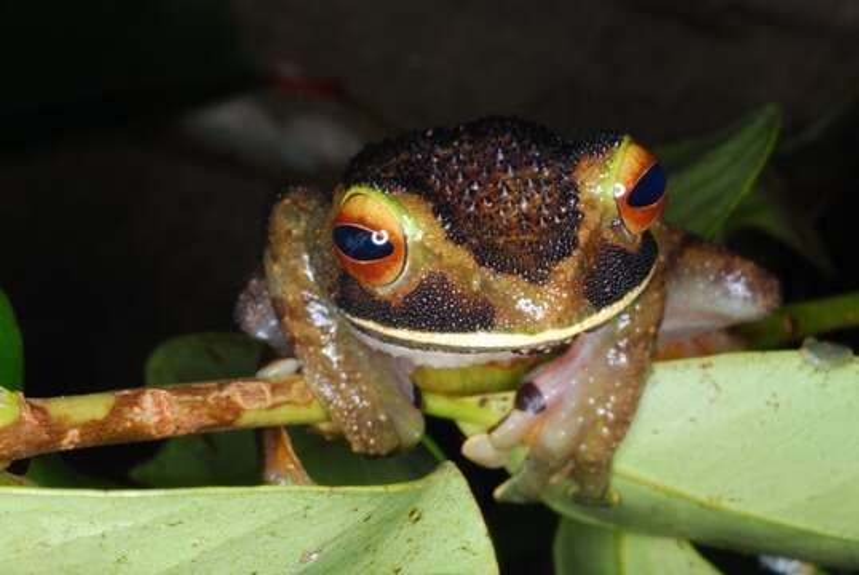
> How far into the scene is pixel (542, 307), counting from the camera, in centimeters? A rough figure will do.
12
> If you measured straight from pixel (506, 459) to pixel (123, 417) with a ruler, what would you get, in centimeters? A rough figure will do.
3
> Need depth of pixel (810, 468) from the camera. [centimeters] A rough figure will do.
13
